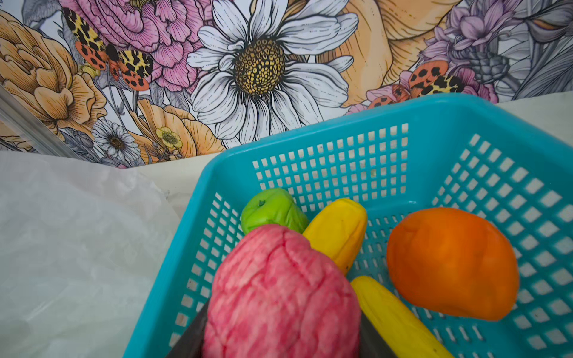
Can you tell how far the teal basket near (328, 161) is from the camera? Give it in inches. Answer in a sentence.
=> The teal basket near (328, 161) lies at roughly 9 inches from the camera.
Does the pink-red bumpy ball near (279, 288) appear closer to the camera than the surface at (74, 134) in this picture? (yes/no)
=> yes
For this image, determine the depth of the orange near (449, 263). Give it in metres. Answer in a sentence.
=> The orange near (449, 263) is at a depth of 0.13 metres.
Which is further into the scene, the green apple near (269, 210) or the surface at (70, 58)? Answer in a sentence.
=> From the camera's viewpoint, the farther of the green apple near (269, 210) and the surface at (70, 58) is the surface at (70, 58).
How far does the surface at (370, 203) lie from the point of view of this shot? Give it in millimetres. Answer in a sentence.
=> The surface at (370, 203) is at a depth of 242 millimetres.
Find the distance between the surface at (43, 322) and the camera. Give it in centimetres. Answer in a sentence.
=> The camera is separated from the surface at (43, 322) by 13 centimetres.
